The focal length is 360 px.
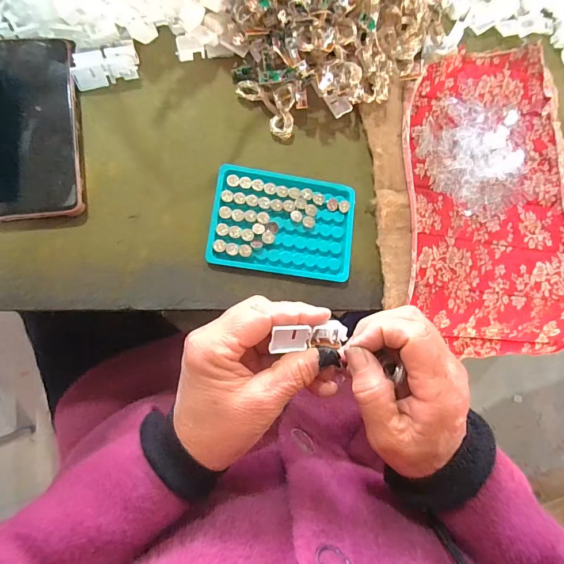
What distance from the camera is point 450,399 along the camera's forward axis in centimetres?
21.8

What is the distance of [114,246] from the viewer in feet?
1.052

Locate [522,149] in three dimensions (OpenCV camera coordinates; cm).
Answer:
(25.6, -14.1, 38.4)

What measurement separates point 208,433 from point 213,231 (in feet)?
0.571

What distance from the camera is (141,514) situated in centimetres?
21.3

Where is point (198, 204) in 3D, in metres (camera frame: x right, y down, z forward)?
(-0.078, -0.073, 0.339)

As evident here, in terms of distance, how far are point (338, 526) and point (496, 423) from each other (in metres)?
1.015

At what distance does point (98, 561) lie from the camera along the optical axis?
0.691 feet

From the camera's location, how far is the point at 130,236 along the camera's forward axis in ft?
1.062

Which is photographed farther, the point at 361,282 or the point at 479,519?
the point at 361,282

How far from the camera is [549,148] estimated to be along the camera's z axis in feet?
1.261

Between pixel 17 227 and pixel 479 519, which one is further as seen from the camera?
pixel 17 227

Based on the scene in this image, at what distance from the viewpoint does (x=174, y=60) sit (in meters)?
0.357

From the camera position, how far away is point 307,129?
36.5cm

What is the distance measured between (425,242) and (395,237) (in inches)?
1.22

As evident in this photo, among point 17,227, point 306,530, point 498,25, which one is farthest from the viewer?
point 498,25

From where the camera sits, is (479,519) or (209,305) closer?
(479,519)

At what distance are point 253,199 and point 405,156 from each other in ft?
0.528

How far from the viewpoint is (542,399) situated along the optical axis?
1.075m

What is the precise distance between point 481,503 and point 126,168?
1.262 feet

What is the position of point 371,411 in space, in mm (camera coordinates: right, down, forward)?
(58, 84, 233)

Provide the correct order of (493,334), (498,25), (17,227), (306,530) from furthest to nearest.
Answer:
(498,25), (493,334), (17,227), (306,530)

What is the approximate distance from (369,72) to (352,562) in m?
0.398
